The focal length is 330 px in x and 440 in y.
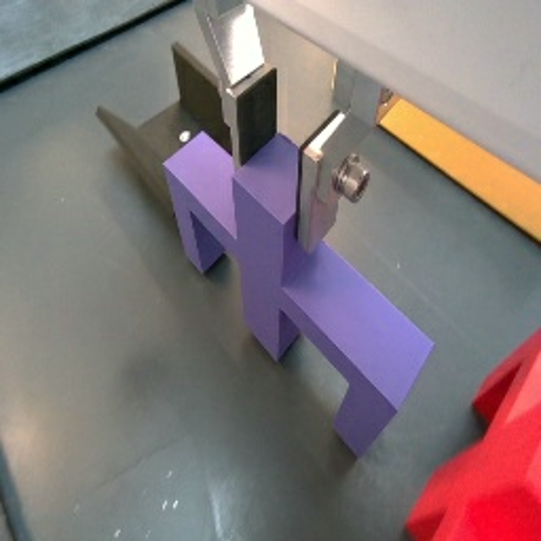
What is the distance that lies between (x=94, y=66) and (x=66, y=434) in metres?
0.313

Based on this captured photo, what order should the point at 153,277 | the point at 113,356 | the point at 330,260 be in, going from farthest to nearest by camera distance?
the point at 153,277 → the point at 113,356 → the point at 330,260

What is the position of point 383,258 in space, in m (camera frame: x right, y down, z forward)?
(0.091, -0.007, 0.252)

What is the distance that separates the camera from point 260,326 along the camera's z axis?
0.671ft

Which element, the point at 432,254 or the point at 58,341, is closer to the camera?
the point at 58,341

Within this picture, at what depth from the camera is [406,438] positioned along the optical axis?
19.5cm

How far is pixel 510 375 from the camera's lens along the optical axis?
0.566 feet

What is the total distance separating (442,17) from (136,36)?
427 mm

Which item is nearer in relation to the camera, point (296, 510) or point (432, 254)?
point (296, 510)

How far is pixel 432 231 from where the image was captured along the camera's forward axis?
0.264m

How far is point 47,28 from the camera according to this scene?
364 millimetres

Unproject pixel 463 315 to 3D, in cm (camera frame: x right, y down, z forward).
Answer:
(14.1, 2.4, 23.1)

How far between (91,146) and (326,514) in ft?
0.996

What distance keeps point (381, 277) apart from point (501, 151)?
188mm

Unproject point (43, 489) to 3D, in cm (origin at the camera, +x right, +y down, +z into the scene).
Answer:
(-12.5, 9.3, 18.4)

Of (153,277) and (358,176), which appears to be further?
(153,277)

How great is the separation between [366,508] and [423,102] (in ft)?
0.551

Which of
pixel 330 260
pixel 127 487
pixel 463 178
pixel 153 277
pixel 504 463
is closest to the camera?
pixel 504 463

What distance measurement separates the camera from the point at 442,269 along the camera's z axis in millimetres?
248

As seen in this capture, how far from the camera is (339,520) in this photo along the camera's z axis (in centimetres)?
17.7

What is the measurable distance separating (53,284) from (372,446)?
0.781 ft

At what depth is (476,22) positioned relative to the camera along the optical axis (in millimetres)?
57

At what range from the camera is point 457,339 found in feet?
0.731
